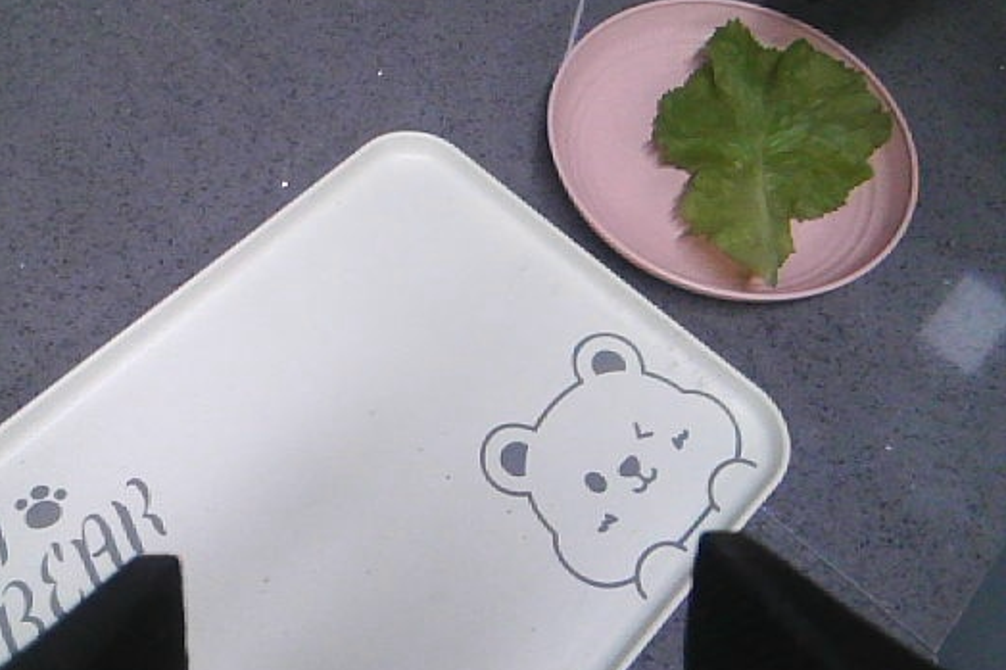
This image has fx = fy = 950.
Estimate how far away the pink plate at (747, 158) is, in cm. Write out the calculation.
True size ~ 19.8 cm
Endpoints: (563, 66), (901, 235)
Size in pixels = sqrt((901 - 563)**2 + (235 - 66)**2) = 378 px
Distance from the camera = focal length * true size / size in pixels = 950 * 19.8 / 378 = 49.8 cm
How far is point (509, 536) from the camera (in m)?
0.425
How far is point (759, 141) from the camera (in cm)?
50.9
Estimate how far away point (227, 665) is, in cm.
39.4
